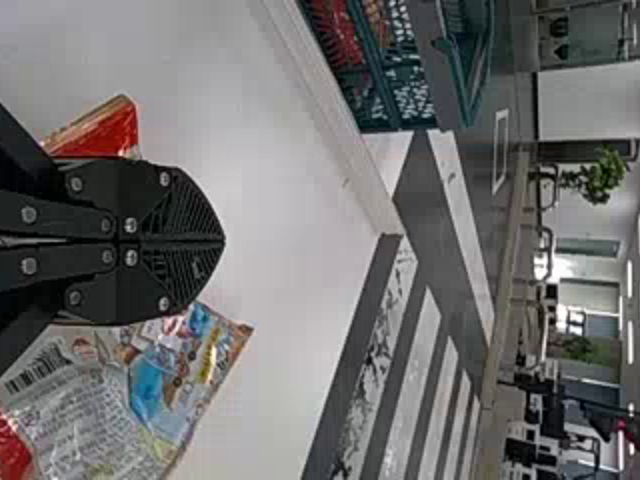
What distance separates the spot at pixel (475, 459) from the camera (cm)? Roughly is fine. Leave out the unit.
567
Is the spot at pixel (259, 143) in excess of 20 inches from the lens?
no
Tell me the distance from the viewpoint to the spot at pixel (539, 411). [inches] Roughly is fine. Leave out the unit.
312
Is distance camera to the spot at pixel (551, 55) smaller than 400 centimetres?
no
